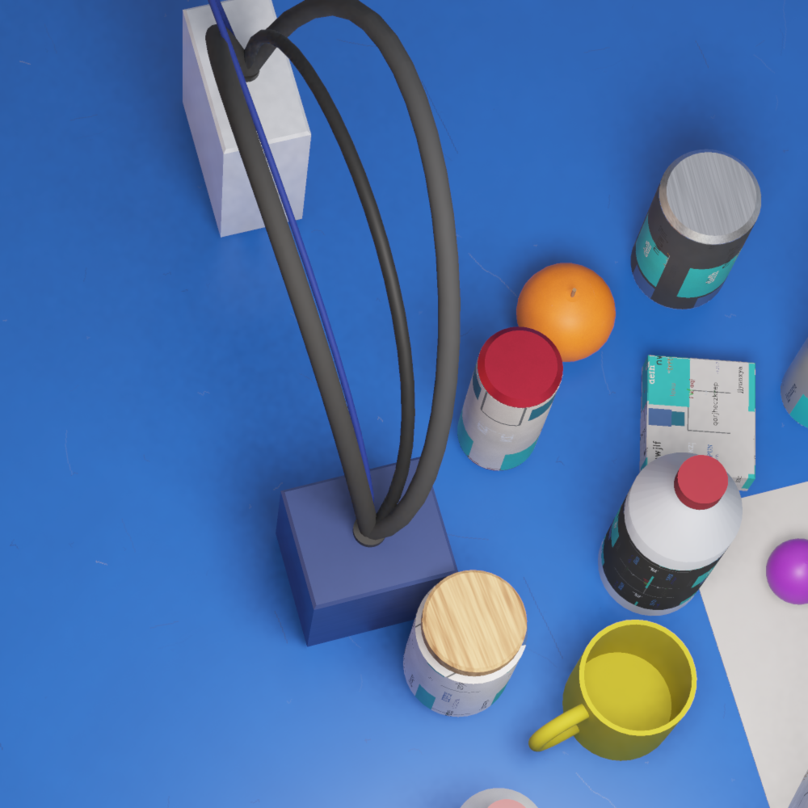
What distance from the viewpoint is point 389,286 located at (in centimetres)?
147.6

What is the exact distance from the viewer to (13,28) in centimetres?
180.8

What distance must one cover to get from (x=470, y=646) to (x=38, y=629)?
0.290 m

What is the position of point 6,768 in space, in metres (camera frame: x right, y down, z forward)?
(-0.247, 0.227, 1.639)

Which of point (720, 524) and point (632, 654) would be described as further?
point (632, 654)

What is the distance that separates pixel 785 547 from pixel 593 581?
12.6 cm

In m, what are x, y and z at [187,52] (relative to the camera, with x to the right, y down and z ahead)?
(-0.141, -0.227, 1.704)

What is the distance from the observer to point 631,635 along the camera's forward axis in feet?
5.412

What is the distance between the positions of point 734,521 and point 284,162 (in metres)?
0.368

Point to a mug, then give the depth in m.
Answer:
(624, 692), 1.683 m

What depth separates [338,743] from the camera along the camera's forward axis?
1661 millimetres

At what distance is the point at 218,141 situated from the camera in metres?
1.652

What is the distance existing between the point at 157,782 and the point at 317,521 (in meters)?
0.197

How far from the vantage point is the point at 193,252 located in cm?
176.4

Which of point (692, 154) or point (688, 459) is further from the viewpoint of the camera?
point (692, 154)

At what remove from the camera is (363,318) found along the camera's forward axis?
1758mm

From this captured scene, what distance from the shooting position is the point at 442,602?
157.5 centimetres
